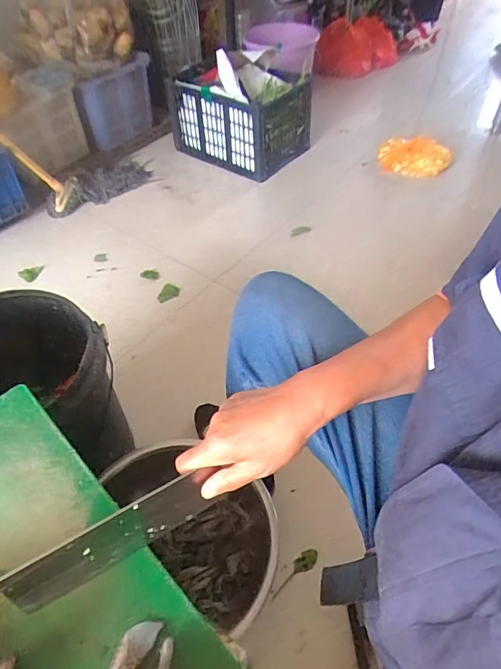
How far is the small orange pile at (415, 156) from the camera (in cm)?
167.6
